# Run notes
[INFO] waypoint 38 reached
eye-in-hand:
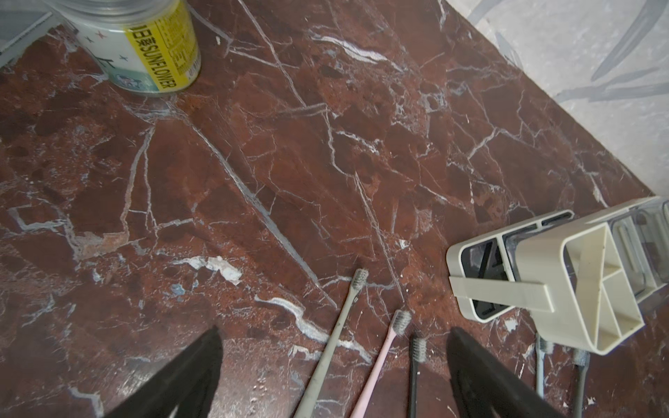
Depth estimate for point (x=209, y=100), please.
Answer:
8.9 inches
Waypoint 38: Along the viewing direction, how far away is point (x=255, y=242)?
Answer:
8.5 inches
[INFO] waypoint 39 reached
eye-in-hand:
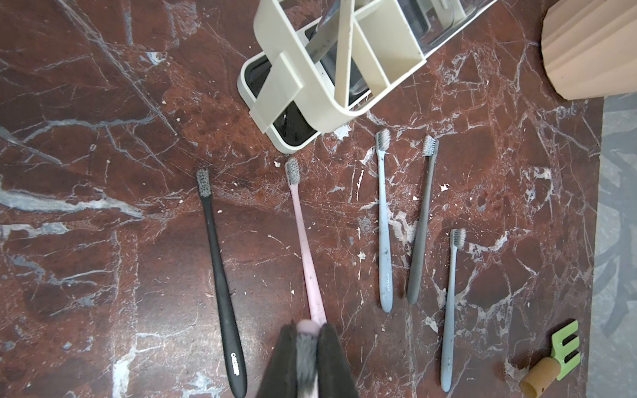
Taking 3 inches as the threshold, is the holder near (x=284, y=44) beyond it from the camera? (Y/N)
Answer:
Y
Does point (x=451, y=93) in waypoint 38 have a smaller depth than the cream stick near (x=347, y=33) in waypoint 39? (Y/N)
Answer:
N
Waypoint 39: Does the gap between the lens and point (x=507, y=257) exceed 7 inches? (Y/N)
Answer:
Y
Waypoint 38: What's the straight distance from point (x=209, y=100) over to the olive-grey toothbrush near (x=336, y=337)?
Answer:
9.6 inches
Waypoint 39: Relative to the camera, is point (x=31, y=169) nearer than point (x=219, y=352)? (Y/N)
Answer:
Y
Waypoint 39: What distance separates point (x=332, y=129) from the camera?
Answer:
6.0 inches
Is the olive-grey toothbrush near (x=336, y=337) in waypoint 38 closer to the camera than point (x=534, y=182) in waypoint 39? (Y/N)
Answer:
Y
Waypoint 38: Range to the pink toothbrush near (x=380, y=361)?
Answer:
9.0 inches
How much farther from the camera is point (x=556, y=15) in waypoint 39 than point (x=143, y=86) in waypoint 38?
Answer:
7.8 inches
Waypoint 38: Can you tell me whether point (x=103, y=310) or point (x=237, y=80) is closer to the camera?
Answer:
point (x=103, y=310)
